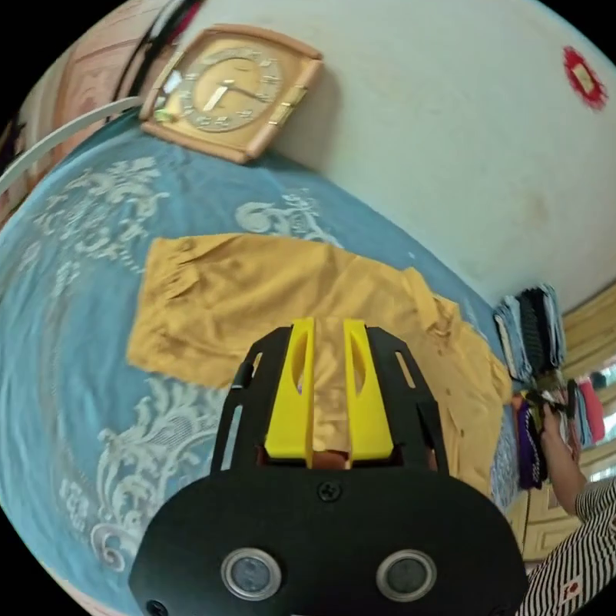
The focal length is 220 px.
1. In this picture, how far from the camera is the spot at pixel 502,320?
The distance from the camera to the spot at pixel 502,320 is 85.7 centimeters.
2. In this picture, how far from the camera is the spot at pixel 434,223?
The distance from the camera to the spot at pixel 434,223 is 72.9 centimeters.
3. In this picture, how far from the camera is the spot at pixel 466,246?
The distance from the camera to the spot at pixel 466,246 is 77.5 centimeters.
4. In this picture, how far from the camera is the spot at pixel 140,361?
The distance from the camera to the spot at pixel 140,361 is 20.7 centimeters.
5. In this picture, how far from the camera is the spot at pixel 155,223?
The distance from the camera to the spot at pixel 155,223 is 30.5 centimeters.
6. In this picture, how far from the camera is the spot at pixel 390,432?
The distance from the camera to the spot at pixel 390,432 is 6.0 centimeters.
